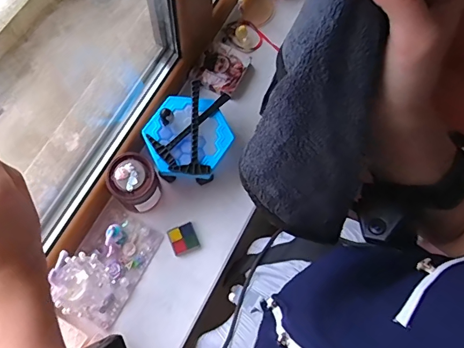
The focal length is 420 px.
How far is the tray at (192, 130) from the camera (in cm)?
62.9
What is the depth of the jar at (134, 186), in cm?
59.3
